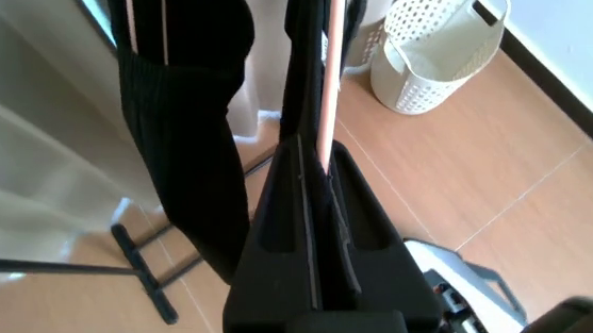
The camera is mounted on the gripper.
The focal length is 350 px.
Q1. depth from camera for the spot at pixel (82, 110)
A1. 0.73m

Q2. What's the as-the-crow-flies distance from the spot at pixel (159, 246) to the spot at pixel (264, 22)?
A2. 0.89m

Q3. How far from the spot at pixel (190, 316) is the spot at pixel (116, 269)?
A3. 0.33m

